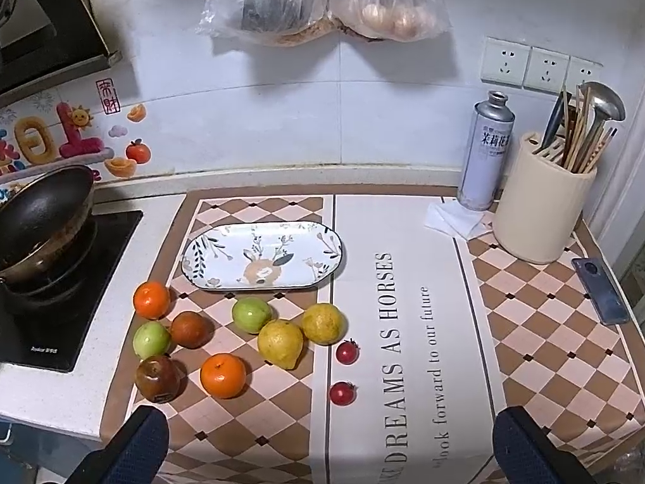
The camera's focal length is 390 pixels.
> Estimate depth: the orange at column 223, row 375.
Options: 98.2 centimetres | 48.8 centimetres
48.8 centimetres
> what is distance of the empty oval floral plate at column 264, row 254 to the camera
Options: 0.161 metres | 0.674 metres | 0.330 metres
0.674 metres
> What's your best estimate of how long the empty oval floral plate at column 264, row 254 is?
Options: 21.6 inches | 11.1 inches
11.1 inches
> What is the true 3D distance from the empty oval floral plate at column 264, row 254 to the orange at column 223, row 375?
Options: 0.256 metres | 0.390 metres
0.256 metres
